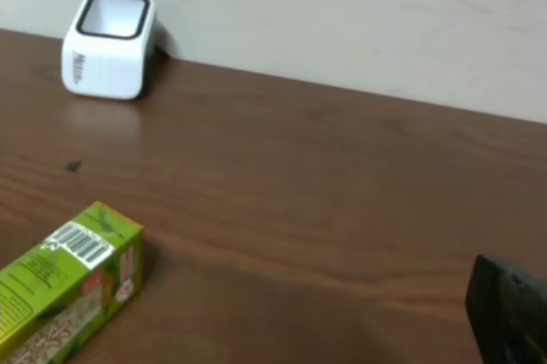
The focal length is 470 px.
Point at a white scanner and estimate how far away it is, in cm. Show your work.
Position in the image: (108, 39)
Edge pixels: (65, 39), (152, 49)
Span in pixels = sqrt((152 - 65)**2 + (49 - 39)**2) = 88 px
Physical span ~ 8.9 cm
Distance = focal length * physical span / span in pixels = 470 * 8.9 / 88 = 47.5 cm
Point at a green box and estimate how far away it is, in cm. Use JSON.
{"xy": [71, 283], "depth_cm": 22.2}
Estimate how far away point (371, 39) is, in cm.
54.4
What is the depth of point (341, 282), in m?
0.32
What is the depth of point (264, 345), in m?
0.27
